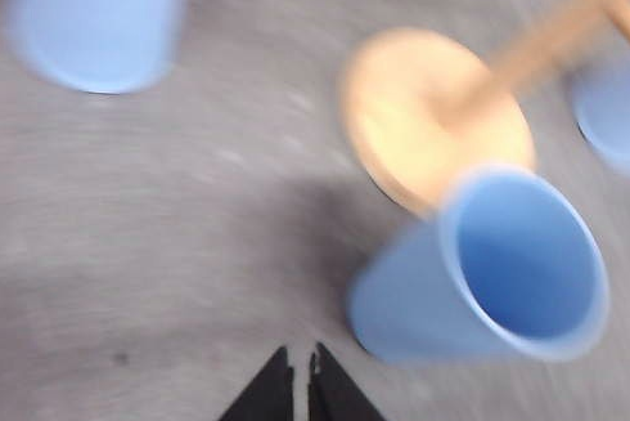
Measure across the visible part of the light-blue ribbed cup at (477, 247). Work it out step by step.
Real size ≈ 7.9 cm
Opposite edges: (476, 173), (479, 357)
Size in the image = sqrt((479 - 476)^2 + (357 - 173)^2) = 184 px
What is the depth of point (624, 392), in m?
0.387
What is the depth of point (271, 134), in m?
0.353
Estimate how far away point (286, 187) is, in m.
0.342
